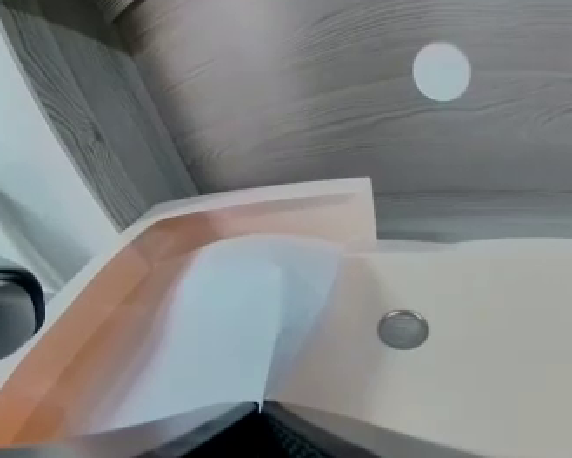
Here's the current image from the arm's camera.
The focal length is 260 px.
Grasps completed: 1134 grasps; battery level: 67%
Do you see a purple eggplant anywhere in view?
No, I don't see a purple eggplant.
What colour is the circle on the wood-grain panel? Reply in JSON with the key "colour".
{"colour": "white"}
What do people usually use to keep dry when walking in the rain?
An umbrella or a raincoat
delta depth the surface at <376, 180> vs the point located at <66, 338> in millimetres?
About 127 mm.
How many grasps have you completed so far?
1134 grasps
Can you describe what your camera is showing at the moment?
I'm looking at a pale, cream-coloured surface with a raised rim, with a small round metal disc set into it and an orange tint on the left side. Behind it are grey wood-grain panels, one with a white circle on it. The dark tips of what looks like my gripper are at the bottom edge.
